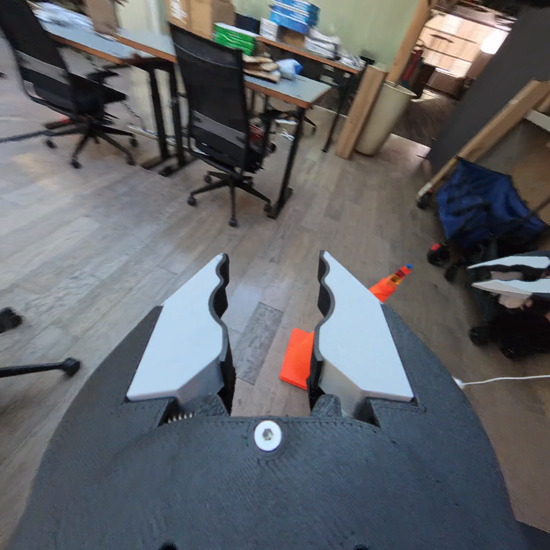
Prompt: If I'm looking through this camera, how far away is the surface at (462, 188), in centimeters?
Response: Close to 205.2 centimeters.

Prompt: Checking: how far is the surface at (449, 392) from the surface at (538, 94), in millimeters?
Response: Best guess: 3264 millimeters.

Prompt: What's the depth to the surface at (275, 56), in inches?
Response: The camera is 105.8 inches from the surface at (275, 56).

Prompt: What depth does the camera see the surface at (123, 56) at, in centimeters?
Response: About 145.7 centimeters.

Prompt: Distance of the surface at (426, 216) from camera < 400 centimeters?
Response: Yes.

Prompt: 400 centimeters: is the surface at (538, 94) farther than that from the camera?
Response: No.

